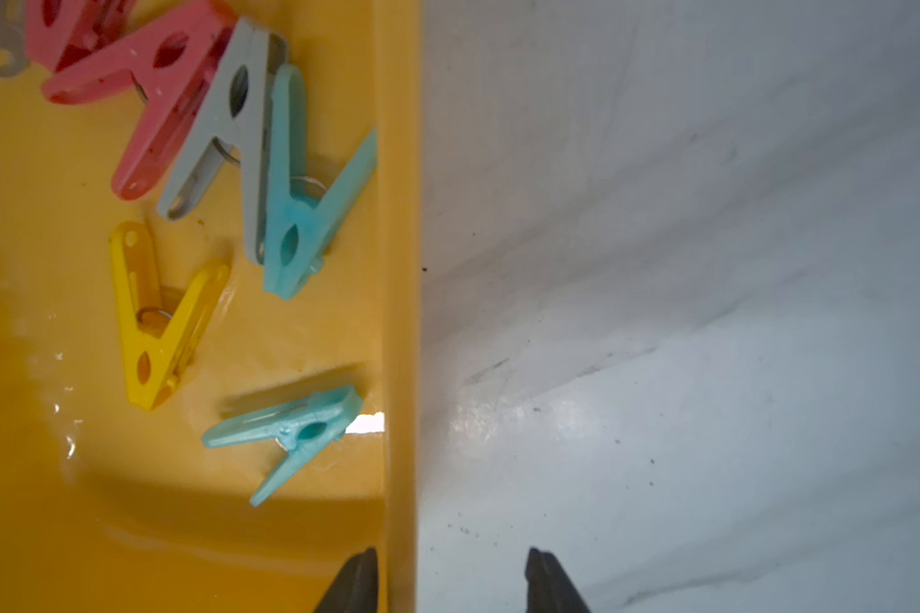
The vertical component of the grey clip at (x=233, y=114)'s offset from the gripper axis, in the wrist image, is 86 millimeters up.
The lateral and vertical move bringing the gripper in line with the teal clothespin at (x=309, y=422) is 48 millimeters left and 3 millimeters up.
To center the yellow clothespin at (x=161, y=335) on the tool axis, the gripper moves 91 millimeters left and 29 millimeters up.
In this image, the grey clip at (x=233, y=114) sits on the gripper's left.
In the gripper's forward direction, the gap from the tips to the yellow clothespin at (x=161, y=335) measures 54 millimeters.
